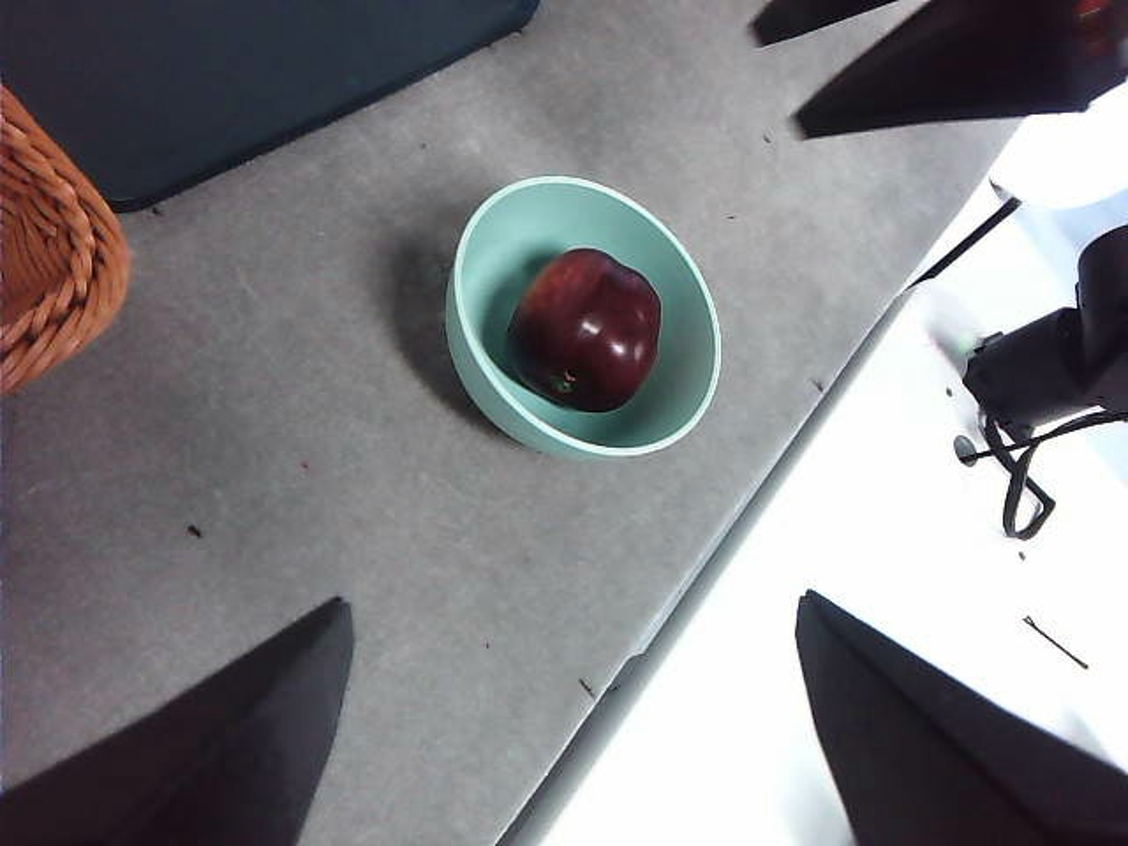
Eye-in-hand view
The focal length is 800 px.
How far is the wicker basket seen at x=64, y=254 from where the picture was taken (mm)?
about 226 millimetres
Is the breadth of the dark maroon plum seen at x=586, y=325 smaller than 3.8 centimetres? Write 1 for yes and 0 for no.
0
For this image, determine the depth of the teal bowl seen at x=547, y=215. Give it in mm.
about 347 millimetres
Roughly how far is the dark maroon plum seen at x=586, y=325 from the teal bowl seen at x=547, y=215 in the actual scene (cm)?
about 6.2 centimetres
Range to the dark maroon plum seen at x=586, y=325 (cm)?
about 31.5 centimetres
